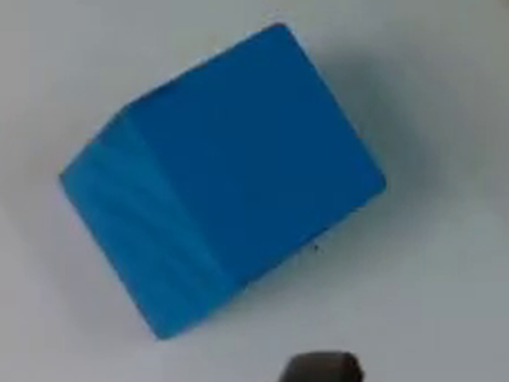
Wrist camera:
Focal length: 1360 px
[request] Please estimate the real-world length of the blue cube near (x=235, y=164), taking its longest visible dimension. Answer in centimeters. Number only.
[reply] 6.9
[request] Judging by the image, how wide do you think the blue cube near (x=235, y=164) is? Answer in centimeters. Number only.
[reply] 4.9
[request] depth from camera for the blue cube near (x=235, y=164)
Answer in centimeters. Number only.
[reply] 31.8
